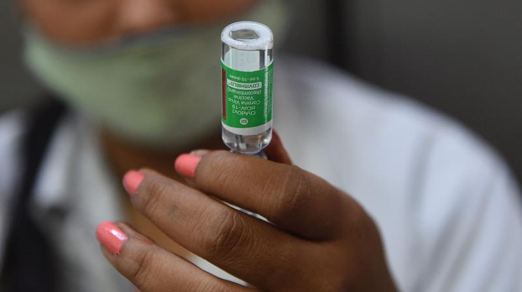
The distance between the lens and the green vial label at (247, 100) is 12.8 inches.
Straight-line distance, the green vial label at (247, 100) to the vaccine vial at (247, 87): 0.2 inches.
The vaccine vial at (247, 87) has a depth from the camera of 12.7 inches.
The distance from the camera to the point at (338, 213) is 14.1 inches.
The picture puts the point at (203, 191) at a depth of 14.0 inches.
